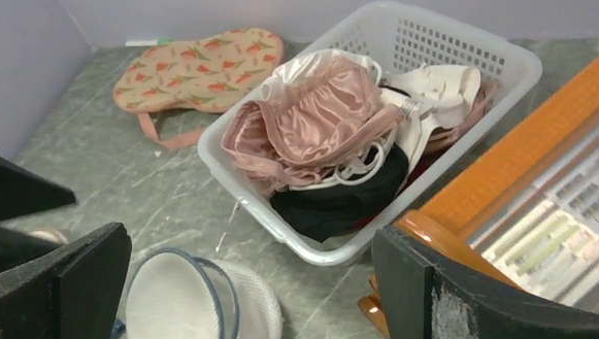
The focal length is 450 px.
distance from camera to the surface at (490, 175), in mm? 225 mm.
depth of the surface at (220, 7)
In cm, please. 80.8 cm.
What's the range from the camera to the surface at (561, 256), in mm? 302 mm.
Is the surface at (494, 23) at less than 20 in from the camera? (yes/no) No.
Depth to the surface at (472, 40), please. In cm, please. 56.2 cm.
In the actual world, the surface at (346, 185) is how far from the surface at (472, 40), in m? 0.250 m.
